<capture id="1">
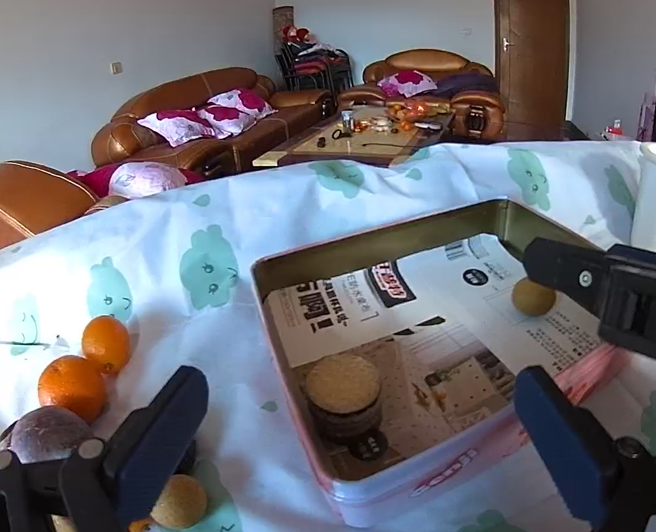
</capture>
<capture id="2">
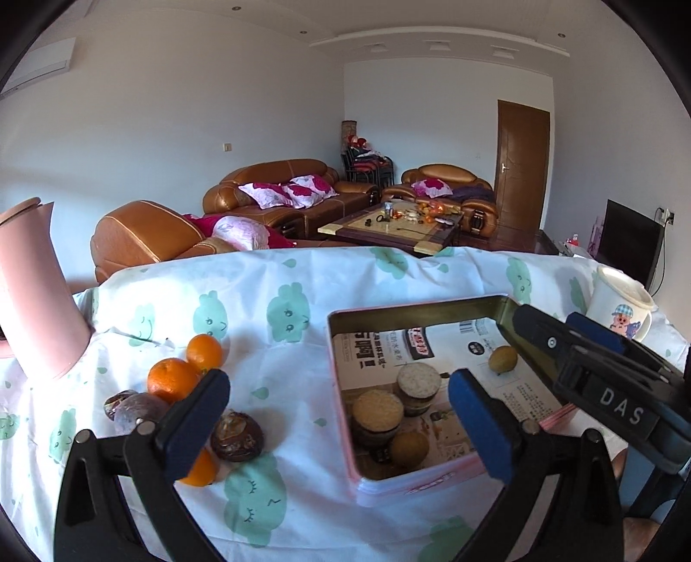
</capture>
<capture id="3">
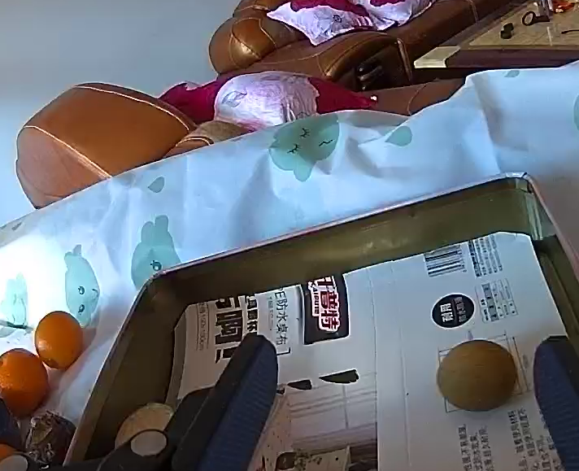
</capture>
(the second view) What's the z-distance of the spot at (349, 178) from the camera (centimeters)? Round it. 390cm.
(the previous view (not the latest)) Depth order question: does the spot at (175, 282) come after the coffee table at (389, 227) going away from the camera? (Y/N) N.
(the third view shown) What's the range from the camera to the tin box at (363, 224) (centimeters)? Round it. That's 23cm.
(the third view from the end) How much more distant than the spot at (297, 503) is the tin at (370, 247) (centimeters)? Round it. Roughly 11cm.
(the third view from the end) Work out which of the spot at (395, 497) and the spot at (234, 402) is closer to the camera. The nearer one is the spot at (395, 497).
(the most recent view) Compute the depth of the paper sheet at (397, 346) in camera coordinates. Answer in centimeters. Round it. It's about 21cm away.
